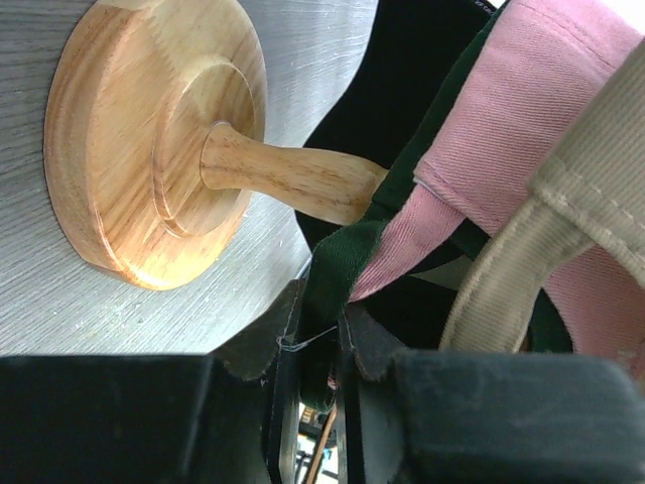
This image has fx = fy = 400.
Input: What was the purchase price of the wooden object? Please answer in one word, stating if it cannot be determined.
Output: Indeterminable
Input: Quick one: the spot @ (x=509, y=131) or point (x=149, y=58), which is farther out from the camera? Tell me briefly.
Output: Farther: point (x=149, y=58)
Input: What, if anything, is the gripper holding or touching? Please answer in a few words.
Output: Dark green and pink fabric
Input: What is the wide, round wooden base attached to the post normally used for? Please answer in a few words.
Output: Keeping the post stable
